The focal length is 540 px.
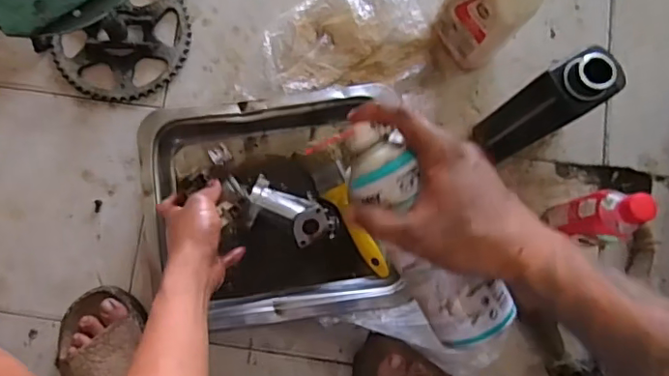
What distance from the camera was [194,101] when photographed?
2.376 ft

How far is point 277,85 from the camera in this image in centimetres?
72.0

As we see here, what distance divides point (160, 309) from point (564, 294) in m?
0.295

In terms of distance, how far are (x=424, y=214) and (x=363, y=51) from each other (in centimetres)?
44.1

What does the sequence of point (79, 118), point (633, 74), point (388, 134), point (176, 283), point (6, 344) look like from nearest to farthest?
1. point (388, 134)
2. point (176, 283)
3. point (6, 344)
4. point (79, 118)
5. point (633, 74)

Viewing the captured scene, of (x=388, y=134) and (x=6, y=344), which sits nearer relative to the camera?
(x=388, y=134)

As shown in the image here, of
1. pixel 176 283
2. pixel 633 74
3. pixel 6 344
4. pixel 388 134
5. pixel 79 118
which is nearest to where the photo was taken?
pixel 388 134

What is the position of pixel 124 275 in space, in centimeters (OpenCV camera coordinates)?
(-27.8, 11.6, 68.1)

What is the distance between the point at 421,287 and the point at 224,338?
34.6 cm

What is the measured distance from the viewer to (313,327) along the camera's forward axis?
0.701 m

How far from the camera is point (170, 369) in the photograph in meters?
0.385

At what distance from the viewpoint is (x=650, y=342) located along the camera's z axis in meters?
0.315

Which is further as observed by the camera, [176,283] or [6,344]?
[6,344]

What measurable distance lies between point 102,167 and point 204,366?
388 millimetres

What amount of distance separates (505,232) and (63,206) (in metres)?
0.565

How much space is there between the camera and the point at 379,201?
15.69 inches

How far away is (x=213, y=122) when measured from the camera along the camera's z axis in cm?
66.8

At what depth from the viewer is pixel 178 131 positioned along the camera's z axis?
2.237 feet

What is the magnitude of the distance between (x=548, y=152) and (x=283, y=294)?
40.9 centimetres

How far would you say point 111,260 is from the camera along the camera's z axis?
68.2 centimetres

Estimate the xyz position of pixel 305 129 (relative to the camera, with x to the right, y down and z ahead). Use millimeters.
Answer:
(-43, -79, 734)

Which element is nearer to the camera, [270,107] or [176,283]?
[176,283]

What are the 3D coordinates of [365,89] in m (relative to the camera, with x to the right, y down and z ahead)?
(0.035, -0.125, 0.704)
